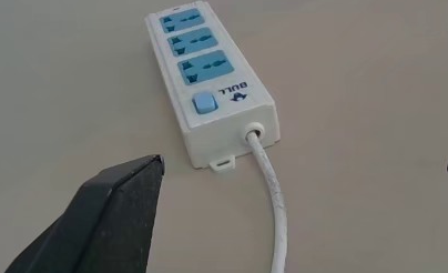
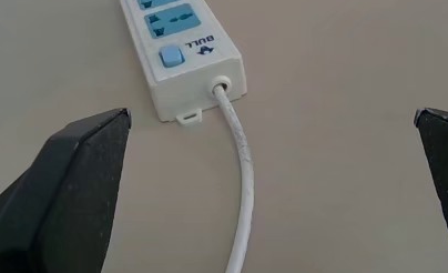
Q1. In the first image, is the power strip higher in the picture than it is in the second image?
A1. No

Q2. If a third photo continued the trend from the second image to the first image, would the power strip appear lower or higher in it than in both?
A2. Lower

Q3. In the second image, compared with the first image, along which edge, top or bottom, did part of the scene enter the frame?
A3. Bottom

